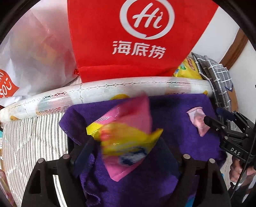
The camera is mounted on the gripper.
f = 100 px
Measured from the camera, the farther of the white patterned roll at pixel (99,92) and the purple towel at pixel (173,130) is the purple towel.
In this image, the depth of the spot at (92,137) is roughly 100 millimeters.
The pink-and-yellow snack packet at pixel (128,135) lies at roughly 110 millimeters from the camera.
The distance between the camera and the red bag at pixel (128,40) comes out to 126 millimeters.
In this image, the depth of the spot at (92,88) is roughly 141 millimeters.
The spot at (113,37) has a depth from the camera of 117 millimeters.
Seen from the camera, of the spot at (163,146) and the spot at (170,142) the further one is the spot at (170,142).
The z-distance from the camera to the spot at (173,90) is 179 millimeters.
